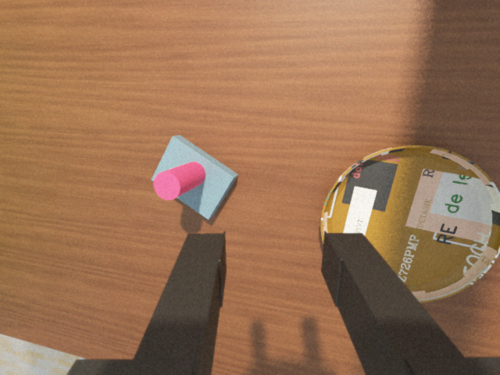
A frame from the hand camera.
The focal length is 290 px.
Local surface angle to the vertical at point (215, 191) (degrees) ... 90 degrees
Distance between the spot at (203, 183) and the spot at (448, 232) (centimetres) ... 25.3 centimetres
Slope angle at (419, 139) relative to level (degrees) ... 0 degrees
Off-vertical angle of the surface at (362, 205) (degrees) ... 90 degrees
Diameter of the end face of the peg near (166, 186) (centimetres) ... 2.7 centimetres
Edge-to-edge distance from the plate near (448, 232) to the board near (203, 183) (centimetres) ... 9.8 centimetres
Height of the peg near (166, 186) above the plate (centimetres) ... 5.9 centimetres
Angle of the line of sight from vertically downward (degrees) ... 20 degrees
